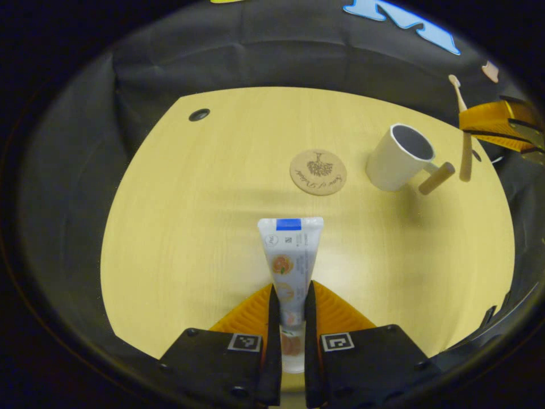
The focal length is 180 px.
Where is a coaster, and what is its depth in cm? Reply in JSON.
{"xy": [318, 171], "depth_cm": 30.8}
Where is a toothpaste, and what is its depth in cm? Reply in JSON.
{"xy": [290, 234], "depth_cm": 10.1}
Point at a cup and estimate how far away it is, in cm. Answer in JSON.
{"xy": [403, 154], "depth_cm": 21.0}
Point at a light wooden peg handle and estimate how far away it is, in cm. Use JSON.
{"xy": [439, 180], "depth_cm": 22.0}
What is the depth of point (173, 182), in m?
0.29
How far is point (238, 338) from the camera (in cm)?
6.1
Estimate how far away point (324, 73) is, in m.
0.40
